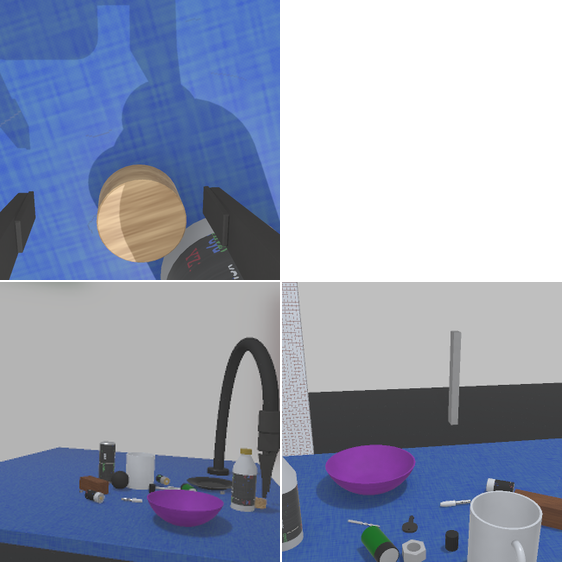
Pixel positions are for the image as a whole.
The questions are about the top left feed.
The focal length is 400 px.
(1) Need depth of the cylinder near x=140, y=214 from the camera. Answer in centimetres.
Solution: 15.9 centimetres.
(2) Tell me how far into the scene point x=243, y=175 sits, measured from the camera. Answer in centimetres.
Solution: 18.0 centimetres.
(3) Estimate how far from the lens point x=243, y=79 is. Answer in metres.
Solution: 0.170 metres.
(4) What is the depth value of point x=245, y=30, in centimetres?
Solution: 16.6 centimetres.
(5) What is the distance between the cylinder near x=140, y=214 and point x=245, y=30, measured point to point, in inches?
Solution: 3.4 inches.
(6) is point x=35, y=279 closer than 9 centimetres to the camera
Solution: No.
